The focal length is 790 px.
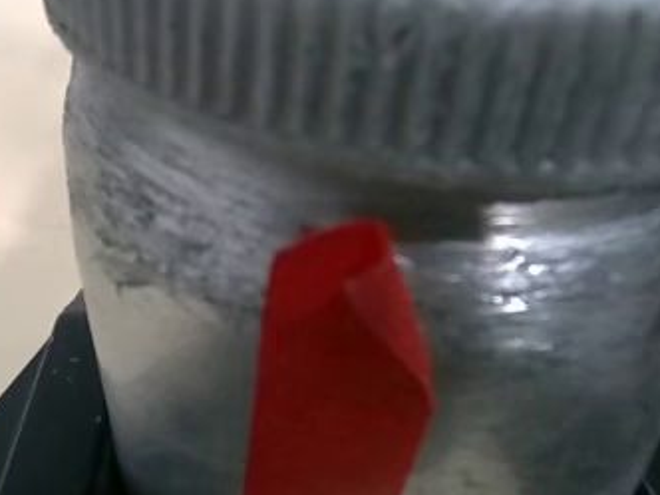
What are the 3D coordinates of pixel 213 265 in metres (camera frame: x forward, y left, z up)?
(0.053, 0.008, -0.001)

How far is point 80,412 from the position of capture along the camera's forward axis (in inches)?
2.50

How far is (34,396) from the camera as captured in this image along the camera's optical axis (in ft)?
0.214

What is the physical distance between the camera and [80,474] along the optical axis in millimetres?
59

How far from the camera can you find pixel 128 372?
0.056m

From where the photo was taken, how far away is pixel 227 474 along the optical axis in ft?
0.180

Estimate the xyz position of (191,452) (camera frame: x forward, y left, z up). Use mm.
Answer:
(55, 10, -15)

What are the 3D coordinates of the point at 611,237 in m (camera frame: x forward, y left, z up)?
(0.055, -0.019, 0.001)

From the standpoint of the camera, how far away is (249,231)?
53mm

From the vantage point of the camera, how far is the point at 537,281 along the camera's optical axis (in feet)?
0.178

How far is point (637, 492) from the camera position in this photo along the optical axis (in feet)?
0.209

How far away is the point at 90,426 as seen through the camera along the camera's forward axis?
0.204 ft
